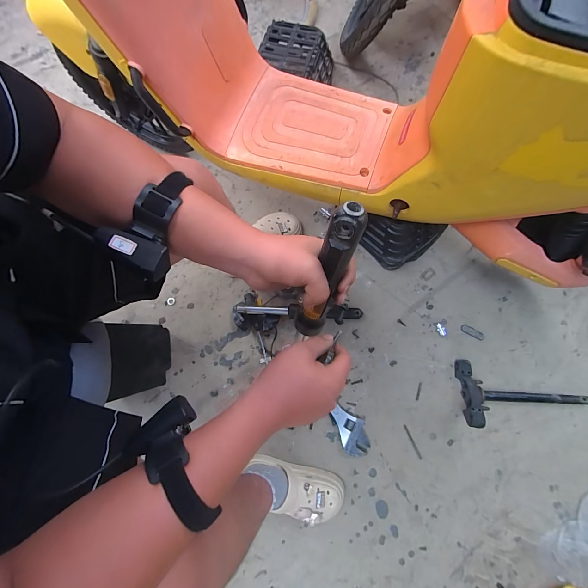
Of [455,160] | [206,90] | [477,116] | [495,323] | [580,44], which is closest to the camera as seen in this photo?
[580,44]

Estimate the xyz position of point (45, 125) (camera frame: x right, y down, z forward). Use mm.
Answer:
(-217, -147, 250)

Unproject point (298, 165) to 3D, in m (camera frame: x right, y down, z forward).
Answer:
(0.011, -0.286, 0.637)

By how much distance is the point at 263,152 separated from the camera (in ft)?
2.129

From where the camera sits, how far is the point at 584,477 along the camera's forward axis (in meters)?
0.771

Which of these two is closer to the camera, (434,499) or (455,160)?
(455,160)

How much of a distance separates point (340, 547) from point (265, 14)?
175.2 cm

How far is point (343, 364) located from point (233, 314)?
0.547 m

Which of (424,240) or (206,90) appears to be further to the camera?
(424,240)

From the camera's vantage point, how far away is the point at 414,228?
71.7cm

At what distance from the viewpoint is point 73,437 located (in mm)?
374

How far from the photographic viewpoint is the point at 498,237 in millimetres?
599

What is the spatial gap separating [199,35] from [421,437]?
1057 mm

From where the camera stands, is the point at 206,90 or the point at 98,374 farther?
the point at 206,90

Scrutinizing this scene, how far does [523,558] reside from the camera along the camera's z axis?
71.9 cm

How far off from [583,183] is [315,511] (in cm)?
81.2

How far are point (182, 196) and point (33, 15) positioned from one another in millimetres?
704

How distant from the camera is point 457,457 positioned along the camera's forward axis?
781mm

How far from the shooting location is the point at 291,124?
2.161 feet

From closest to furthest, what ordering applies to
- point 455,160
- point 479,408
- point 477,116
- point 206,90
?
point 477,116
point 455,160
point 206,90
point 479,408

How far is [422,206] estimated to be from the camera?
0.587 metres

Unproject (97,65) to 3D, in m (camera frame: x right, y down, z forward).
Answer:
(-0.426, -0.494, 0.618)

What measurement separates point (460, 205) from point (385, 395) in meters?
0.531
